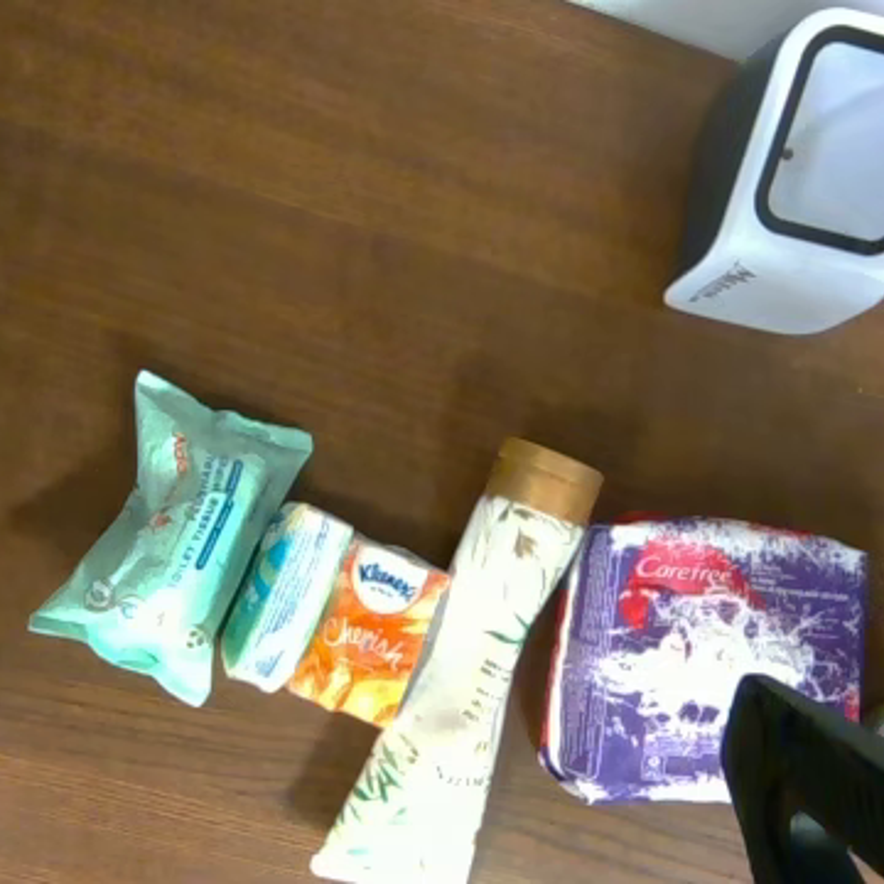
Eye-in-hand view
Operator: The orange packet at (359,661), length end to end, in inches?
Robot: 2.9 inches
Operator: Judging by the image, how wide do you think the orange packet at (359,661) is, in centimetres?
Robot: 4.6 centimetres
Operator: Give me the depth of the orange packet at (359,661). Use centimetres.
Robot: 34.7 centimetres
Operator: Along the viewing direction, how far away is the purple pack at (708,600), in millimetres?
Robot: 335 millimetres
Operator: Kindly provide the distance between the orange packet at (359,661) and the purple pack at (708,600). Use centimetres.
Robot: 15.0 centimetres
